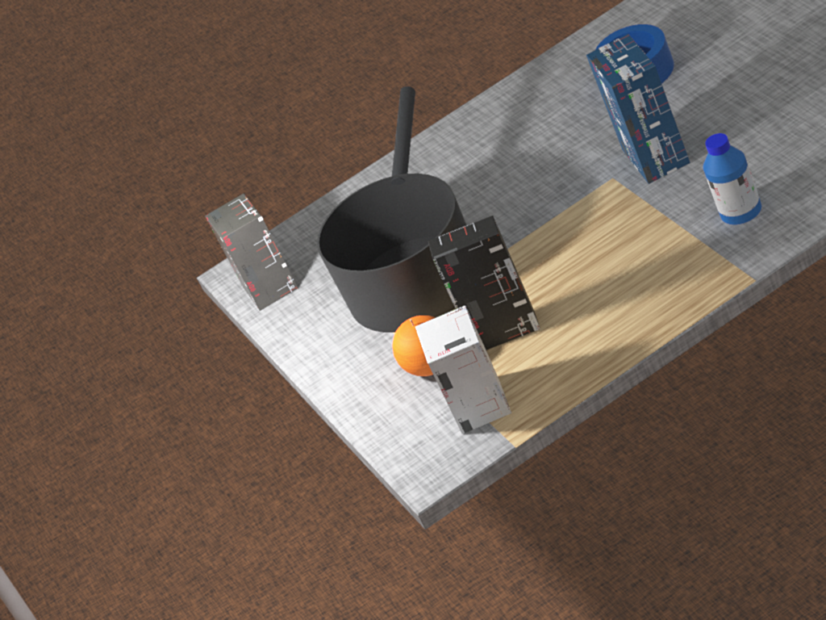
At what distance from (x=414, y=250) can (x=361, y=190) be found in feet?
0.383

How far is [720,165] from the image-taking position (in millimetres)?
3147

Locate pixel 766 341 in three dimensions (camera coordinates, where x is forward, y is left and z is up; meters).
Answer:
(3.922, -0.572, -0.052)

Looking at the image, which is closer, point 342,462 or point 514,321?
point 514,321

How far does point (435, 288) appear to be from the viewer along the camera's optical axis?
324.7cm

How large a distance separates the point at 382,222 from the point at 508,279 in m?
0.328

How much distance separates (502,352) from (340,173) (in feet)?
5.200

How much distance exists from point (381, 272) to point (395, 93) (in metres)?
1.680

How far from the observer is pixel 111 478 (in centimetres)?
425.7

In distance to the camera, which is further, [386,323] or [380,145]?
[380,145]

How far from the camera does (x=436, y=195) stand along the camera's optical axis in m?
3.346

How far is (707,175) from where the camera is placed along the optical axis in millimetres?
3164

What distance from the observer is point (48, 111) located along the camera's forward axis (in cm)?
527.9

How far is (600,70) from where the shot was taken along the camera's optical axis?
3.266m

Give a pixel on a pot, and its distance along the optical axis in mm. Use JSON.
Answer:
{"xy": [390, 238], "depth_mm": 3415}

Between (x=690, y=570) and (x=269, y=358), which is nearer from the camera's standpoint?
(x=269, y=358)

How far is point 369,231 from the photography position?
3396mm

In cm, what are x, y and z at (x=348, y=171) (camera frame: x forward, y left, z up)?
(470.2, 12.6, 26.8)
